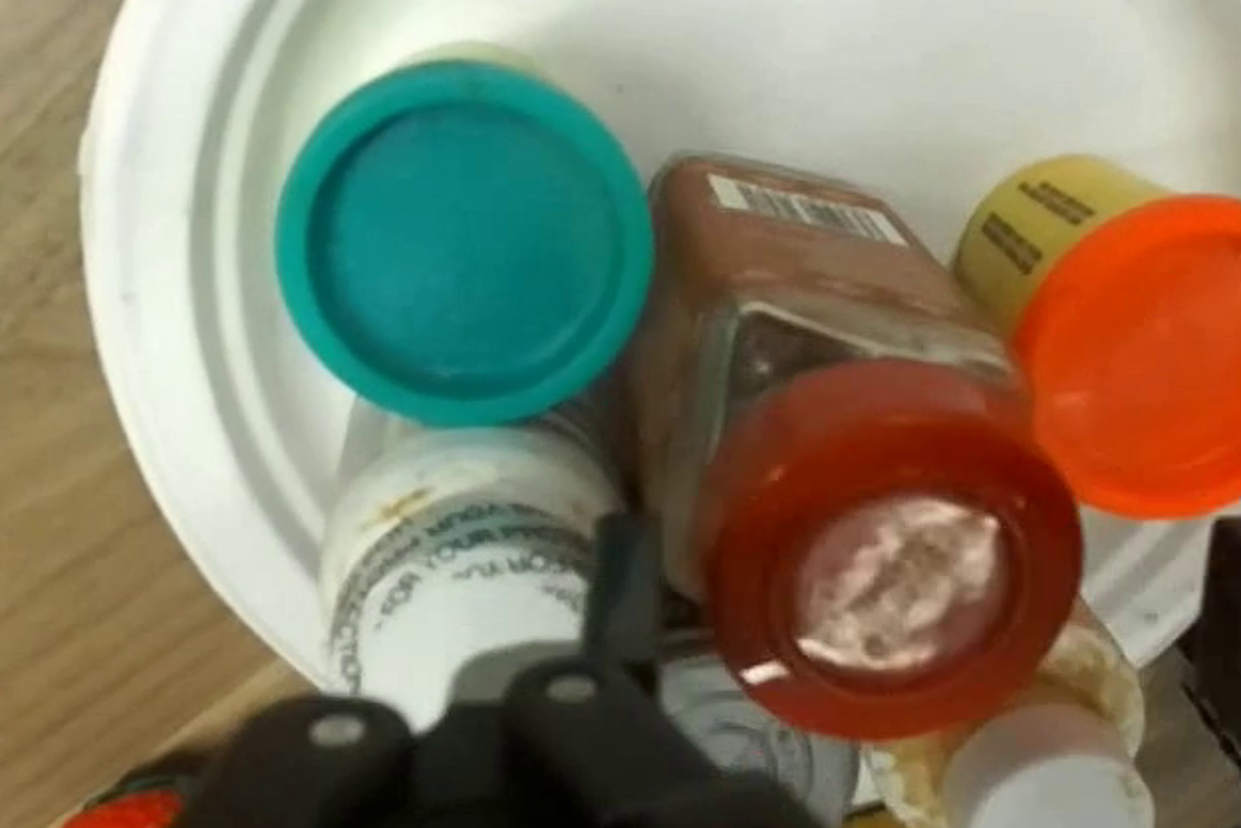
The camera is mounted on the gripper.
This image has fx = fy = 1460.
The physical width of the teal-lidded cup at [465, 245] comes out to 5 cm.
The distance between the lens and the white-capped bottle at [1047, 811] is 19 cm.
In camera coordinates, the orange-lidded yellow tub at [1182, 356] has a depth of 22 cm.
